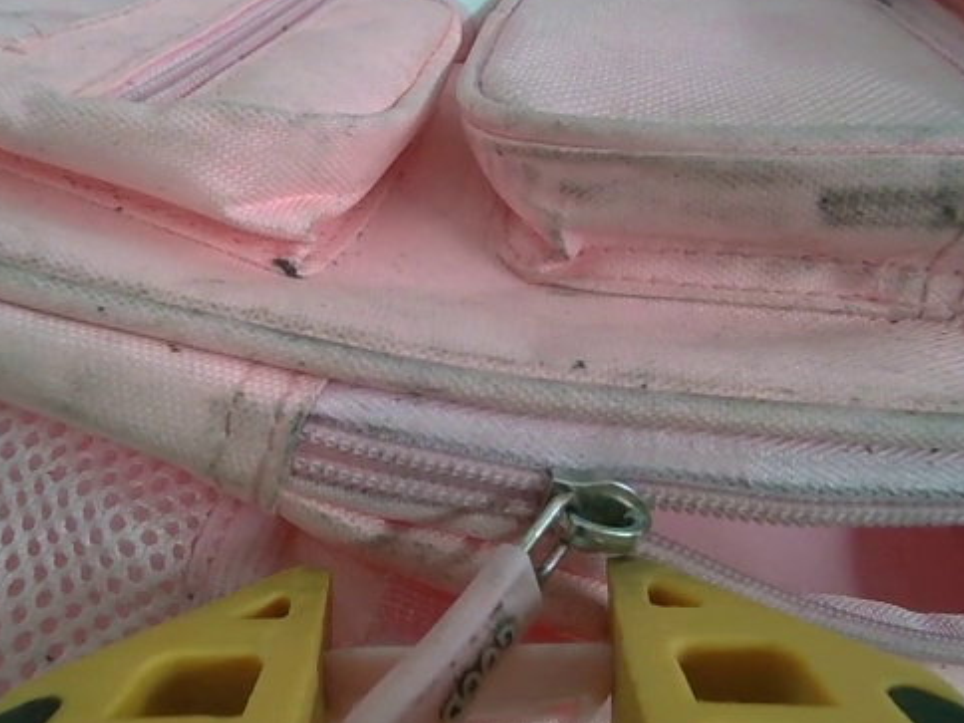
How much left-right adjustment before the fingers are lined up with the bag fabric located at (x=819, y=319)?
From here, 5.0 cm to the right.
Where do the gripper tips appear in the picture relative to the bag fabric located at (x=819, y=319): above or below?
The gripper tips appear below the bag fabric located at (x=819, y=319) in the picture.
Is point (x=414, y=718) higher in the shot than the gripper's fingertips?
No.
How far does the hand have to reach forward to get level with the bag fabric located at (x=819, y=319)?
Approximately 2.8 cm.
